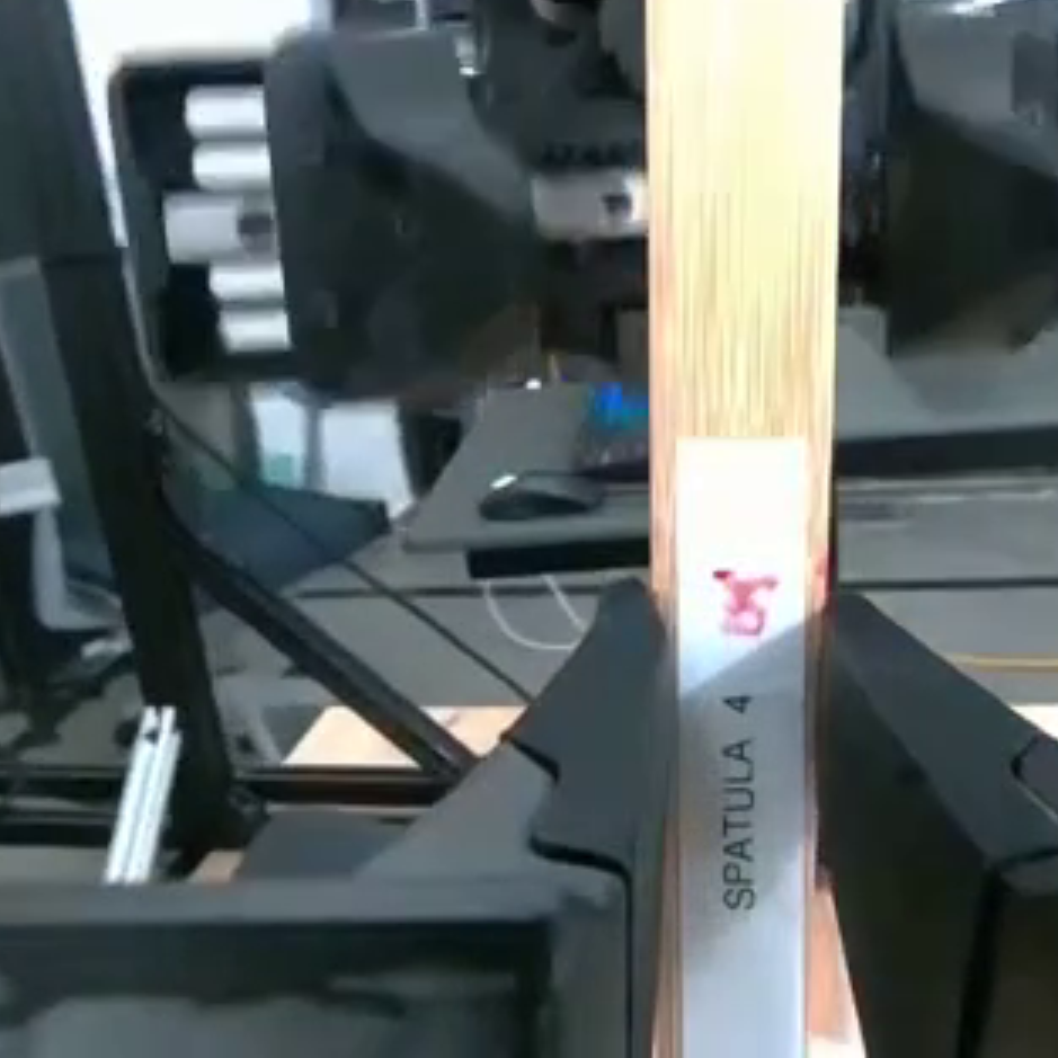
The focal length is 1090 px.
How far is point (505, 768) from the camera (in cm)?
7.0
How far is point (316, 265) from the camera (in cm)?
17.8
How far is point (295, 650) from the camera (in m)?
0.69
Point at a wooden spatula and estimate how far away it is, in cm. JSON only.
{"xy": [745, 349], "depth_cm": 8.7}
